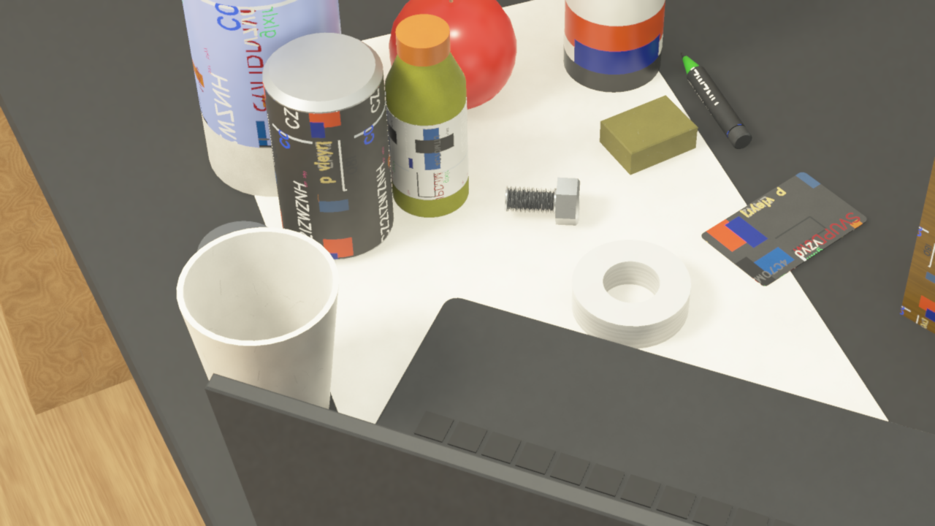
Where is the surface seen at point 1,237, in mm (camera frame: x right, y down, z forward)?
(-436, -24, 1698)

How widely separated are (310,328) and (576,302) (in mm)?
180

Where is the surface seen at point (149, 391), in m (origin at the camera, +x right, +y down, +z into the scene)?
(-0.174, 0.070, 0.994)

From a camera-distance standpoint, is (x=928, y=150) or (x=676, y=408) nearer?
(x=676, y=408)

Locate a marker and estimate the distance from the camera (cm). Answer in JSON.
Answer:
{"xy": [716, 104], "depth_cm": 112.8}

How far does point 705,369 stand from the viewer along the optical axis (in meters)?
0.977

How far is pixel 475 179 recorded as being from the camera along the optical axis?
3.613 ft

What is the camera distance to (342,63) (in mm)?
990

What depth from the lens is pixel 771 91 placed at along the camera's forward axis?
1.153m

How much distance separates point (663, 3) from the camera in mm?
1128

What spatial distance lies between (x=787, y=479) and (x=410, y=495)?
0.261 m

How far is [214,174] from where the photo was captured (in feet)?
3.647

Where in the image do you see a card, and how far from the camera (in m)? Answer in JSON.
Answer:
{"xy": [783, 229], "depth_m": 1.065}

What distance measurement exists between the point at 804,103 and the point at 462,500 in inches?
20.05

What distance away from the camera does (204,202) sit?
1094mm

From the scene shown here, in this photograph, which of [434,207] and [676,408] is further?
[434,207]

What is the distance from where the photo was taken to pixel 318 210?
1022 mm

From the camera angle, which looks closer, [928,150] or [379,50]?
[928,150]

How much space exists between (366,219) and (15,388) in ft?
3.189
